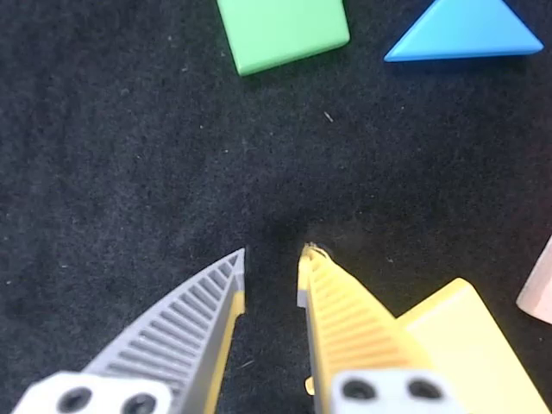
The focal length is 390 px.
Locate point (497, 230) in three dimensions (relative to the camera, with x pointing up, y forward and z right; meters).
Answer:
(-0.009, 0.142, 0.081)

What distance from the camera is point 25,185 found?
0.147m

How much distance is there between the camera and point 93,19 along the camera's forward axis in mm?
139

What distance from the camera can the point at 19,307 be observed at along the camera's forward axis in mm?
153

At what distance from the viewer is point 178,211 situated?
14.6 centimetres

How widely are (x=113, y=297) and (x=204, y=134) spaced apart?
0.236 ft

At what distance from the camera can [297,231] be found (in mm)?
145

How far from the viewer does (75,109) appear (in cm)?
14.3

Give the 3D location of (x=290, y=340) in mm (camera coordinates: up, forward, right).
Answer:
(-51, 150, 6)

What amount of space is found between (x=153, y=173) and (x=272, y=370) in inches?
3.45

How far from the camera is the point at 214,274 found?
116mm

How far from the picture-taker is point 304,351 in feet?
0.491

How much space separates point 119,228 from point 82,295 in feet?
0.100

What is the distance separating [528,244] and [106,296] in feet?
0.521

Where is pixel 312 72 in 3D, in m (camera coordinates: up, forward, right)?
(0.047, 0.138, 0.013)

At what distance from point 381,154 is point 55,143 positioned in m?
0.120

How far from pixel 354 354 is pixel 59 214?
120 mm

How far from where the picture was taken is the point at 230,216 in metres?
0.145
